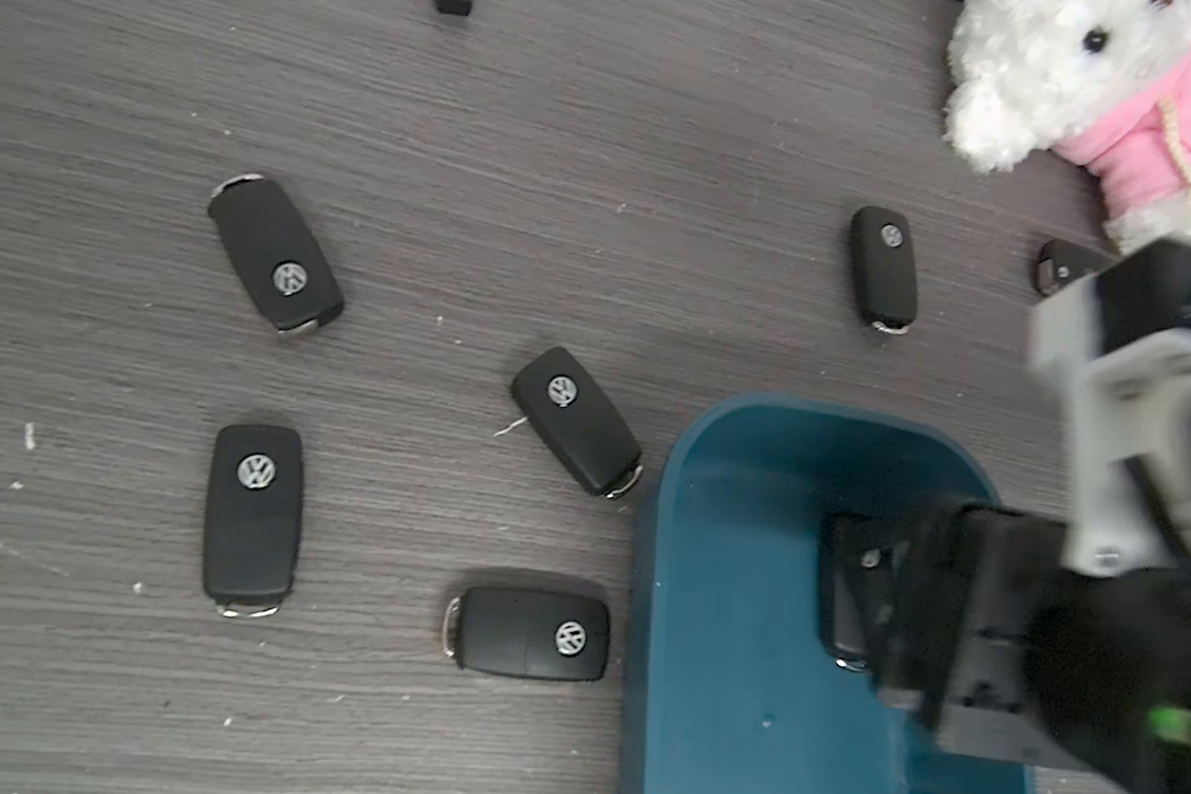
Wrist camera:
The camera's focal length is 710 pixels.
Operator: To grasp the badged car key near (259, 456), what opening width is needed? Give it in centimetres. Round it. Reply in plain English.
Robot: From the image, the width of the badged car key near (259, 456) is estimated at 3 cm.
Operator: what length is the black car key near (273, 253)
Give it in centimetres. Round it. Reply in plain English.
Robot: Along its longest axis, the black car key near (273, 253) measures 7 cm.
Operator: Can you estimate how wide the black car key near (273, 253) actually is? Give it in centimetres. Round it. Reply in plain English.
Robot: The black car key near (273, 253) has a width of 3 cm.
